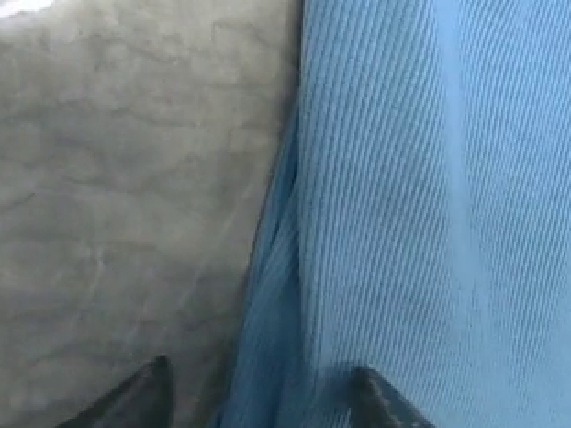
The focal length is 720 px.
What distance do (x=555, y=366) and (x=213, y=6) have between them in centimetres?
14.5

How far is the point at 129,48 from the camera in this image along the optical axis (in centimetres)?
13.3

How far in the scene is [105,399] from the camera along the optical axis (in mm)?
115

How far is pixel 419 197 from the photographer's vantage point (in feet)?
0.540

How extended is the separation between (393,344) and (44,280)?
0.272 ft

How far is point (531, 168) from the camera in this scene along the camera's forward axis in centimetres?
18.9

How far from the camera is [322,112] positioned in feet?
0.500

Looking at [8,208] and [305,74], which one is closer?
[8,208]

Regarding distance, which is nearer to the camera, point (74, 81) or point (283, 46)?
point (74, 81)

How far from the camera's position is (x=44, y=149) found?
129 millimetres

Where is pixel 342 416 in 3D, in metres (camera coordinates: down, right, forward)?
(0.048, 0.014, 0.167)

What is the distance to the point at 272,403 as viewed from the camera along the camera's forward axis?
0.525ft

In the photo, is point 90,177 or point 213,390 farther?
point 213,390

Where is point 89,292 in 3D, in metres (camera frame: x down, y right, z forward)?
(0.015, -0.038, 0.138)

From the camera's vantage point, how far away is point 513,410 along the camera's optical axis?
8.09 inches

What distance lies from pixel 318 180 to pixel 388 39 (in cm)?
3.2

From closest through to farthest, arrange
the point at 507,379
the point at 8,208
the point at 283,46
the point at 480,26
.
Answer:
the point at 8,208
the point at 283,46
the point at 480,26
the point at 507,379

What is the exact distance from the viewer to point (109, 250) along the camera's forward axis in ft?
0.455

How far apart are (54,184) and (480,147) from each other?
0.102m

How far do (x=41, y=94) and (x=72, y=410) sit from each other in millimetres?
62

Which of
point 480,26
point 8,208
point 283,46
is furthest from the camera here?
point 480,26

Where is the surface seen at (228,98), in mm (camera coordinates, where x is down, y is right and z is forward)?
(-22, -11, 146)

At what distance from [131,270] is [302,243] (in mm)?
37
